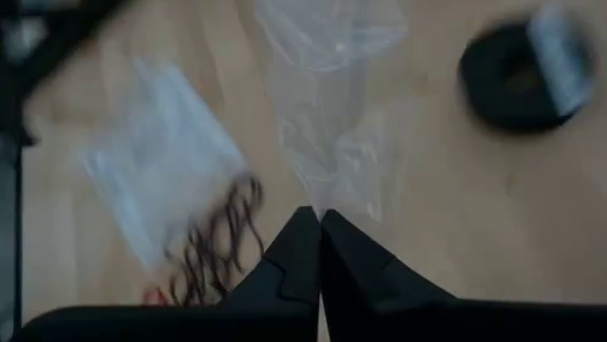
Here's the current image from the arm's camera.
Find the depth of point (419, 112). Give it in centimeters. approx. 28.8 cm
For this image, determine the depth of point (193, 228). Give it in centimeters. approx. 36.6 cm
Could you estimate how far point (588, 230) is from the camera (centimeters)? approx. 22.8 cm
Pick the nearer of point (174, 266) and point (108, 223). point (174, 266)
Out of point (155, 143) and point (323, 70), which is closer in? point (323, 70)
